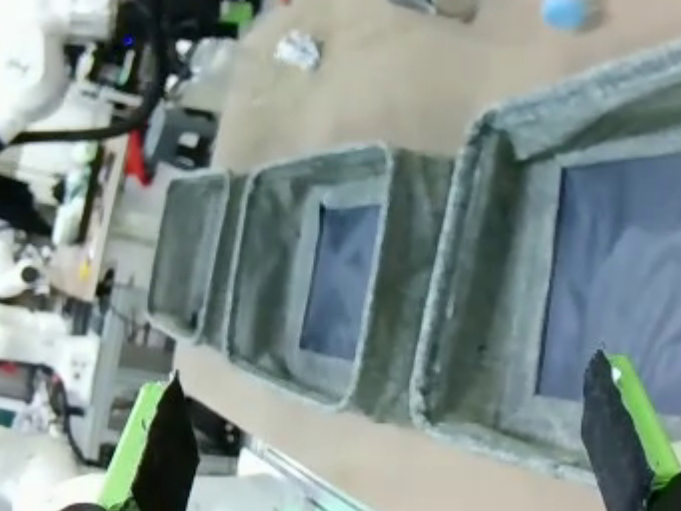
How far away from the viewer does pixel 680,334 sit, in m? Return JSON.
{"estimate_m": 0.383}
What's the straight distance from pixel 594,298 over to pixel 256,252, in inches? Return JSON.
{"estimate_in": 17.3}
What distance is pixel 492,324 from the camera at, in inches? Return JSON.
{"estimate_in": 19.7}
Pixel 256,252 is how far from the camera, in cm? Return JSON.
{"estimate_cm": 80.1}
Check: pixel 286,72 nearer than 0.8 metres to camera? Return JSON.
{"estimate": false}
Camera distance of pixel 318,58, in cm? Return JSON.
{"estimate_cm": 90.8}
